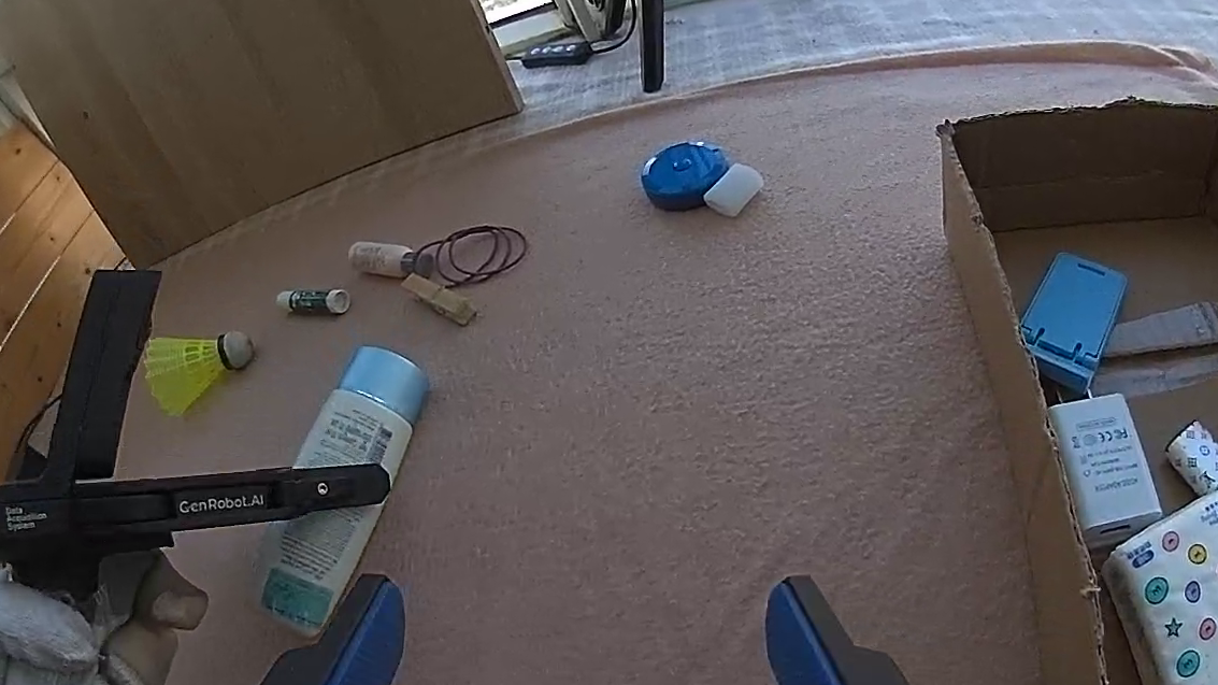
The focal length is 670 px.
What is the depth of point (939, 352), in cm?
24.3
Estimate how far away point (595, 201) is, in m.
0.380
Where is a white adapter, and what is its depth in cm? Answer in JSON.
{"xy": [1101, 450], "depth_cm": 16.9}
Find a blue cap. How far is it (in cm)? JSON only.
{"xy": [377, 372], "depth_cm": 31.6}
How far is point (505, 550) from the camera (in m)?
0.272
